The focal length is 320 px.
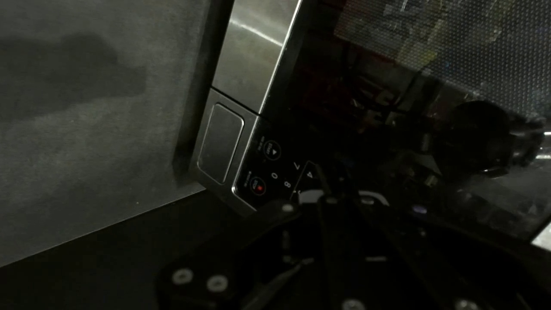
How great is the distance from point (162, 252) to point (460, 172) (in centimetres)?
27.5

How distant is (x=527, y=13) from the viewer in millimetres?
168

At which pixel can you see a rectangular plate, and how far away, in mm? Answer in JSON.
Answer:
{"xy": [221, 143], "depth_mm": 298}

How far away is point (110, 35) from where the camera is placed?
0.214 m

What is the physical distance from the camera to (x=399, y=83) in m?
0.209

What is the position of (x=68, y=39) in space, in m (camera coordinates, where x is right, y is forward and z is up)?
(-0.127, 0.194, 0.071)

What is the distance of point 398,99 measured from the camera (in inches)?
8.28

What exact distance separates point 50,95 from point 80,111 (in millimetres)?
24

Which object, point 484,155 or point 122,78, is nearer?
point 484,155

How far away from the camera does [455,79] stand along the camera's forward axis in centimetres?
19.1

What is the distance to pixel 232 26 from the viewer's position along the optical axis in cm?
26.3

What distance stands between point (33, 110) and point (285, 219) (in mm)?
186

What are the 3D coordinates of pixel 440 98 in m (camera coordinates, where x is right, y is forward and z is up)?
(0.103, 0.197, 0.036)

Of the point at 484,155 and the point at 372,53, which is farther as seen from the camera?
the point at 372,53

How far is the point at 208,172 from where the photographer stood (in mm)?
316

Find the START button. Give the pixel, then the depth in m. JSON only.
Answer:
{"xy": [272, 150], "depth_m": 0.272}

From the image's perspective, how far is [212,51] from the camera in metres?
0.303

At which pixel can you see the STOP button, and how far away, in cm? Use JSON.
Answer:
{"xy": [258, 186], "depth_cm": 28.6}

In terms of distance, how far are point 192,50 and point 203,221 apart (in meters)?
0.202

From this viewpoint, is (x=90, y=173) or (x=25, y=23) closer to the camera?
(x=25, y=23)
